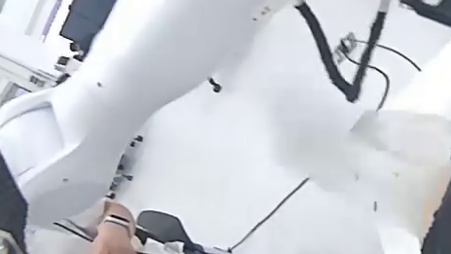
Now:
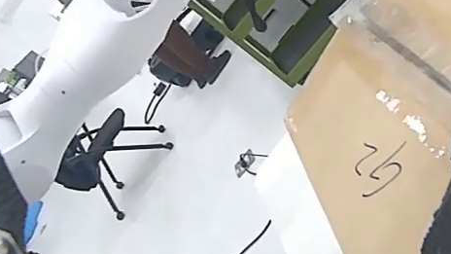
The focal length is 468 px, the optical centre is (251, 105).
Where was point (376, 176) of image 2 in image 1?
out of view
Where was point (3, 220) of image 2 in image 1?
on the gripper
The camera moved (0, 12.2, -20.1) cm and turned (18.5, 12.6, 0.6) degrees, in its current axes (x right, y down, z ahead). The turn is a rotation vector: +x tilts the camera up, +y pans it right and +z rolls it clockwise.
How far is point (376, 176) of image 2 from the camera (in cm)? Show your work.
Same point in image 1: out of view, so can't triangulate
Depth by eye ≈ 30.3 cm
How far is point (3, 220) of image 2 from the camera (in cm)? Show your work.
Same point in image 1: it moves with the camera, so can't triangulate
Depth by eye ≈ 9.6 cm
